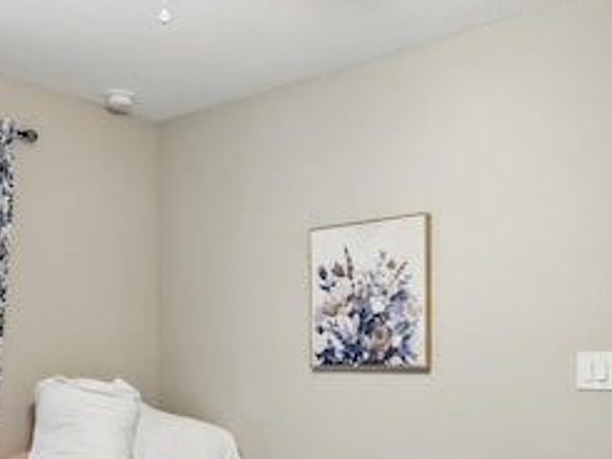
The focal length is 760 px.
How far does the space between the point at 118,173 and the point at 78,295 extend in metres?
0.66

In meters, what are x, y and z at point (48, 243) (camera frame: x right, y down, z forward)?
(-1.15, 0.09, 3.66)

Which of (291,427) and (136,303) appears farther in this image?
(136,303)

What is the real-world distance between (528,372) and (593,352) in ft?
0.84

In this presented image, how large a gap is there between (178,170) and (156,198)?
20 centimetres

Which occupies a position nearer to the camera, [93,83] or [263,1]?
[263,1]

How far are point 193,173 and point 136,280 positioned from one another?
24.2 inches

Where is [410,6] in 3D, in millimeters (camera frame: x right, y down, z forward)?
(382, -764, 2764)

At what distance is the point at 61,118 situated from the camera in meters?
3.80

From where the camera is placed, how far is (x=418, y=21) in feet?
9.45

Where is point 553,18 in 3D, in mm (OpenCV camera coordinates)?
(876, -728, 2700)

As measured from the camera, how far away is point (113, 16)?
9.77 ft

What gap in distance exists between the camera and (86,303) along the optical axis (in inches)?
148

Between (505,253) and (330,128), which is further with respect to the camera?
(330,128)

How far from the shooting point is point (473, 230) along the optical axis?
282 cm

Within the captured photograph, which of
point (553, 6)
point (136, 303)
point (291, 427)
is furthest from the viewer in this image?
point (136, 303)

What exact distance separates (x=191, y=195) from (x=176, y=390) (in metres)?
0.99

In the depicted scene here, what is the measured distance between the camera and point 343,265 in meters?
3.20

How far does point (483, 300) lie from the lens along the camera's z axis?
2.74m

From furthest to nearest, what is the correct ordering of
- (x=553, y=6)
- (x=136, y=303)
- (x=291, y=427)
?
(x=136, y=303) → (x=291, y=427) → (x=553, y=6)

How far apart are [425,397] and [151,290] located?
68.8 inches

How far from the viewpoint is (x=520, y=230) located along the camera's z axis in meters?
2.68

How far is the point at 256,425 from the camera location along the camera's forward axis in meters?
3.47
